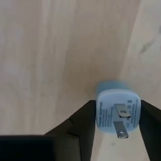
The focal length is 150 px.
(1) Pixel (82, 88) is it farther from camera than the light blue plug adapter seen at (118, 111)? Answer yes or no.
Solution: yes
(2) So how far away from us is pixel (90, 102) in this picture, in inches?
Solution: 4.0
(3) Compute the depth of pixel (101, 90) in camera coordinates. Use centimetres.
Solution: 9.7
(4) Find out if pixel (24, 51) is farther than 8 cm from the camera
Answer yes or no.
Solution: yes
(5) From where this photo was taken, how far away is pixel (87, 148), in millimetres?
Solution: 74
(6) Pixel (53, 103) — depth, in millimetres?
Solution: 117
